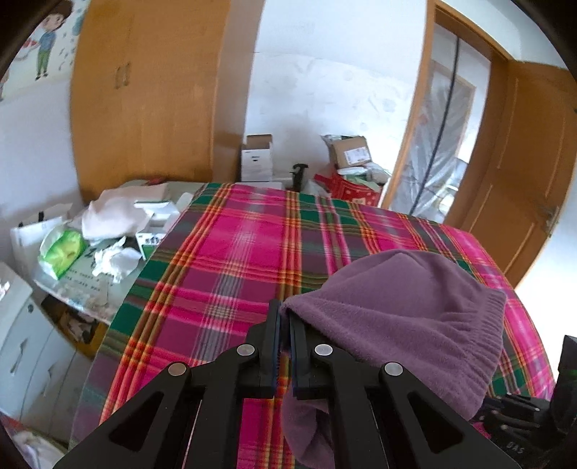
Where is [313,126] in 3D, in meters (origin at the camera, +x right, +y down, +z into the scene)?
(0.154, -0.704, 1.142)

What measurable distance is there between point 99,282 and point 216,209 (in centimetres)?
30.9

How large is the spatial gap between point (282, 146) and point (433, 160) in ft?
4.072

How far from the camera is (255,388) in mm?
63

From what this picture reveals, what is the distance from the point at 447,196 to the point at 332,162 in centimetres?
126.6

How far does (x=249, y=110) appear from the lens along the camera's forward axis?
1099mm

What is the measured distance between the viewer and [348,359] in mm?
70

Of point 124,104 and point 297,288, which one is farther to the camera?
point 124,104

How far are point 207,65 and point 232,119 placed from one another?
0.353 m

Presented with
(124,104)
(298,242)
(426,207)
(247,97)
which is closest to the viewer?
(298,242)

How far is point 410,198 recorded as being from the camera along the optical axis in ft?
5.441

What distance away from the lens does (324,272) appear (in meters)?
0.297

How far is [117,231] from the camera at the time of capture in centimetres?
41.8

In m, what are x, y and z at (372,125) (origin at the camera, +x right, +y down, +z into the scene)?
(0.504, -0.723, 1.099)

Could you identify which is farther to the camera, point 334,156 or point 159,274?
point 334,156

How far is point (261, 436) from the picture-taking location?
0.131 metres

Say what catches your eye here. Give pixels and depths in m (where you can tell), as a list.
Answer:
- plaid bedcover [234,260]: 0.291 m
- purple fleece garment [404,318]

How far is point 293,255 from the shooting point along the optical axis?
316 mm
